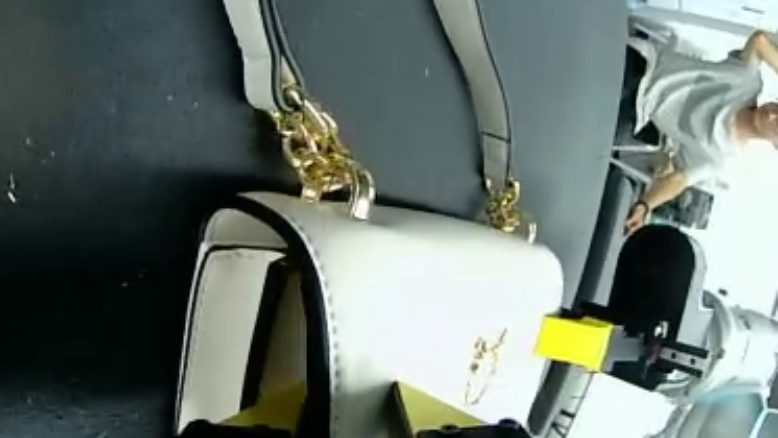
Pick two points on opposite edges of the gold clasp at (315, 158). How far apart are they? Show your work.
Actual size ≈ 1.5 cm
Opposite edges: (296, 172), (341, 142)
Apparent size = √((341 - 296)² + (172 - 142)²) = 54 px
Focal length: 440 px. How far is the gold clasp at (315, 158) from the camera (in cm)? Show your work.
Depth = focal length · actual size / apparent size = 440 · 1.5 / 54 = 12.2 cm
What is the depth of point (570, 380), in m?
1.052
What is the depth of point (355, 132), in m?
0.148
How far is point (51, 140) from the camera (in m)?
0.076
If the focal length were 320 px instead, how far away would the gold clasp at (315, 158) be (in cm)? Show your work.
Depth = focal length · actual size / apparent size = 320 · 1.5 / 54 = 8.9 cm
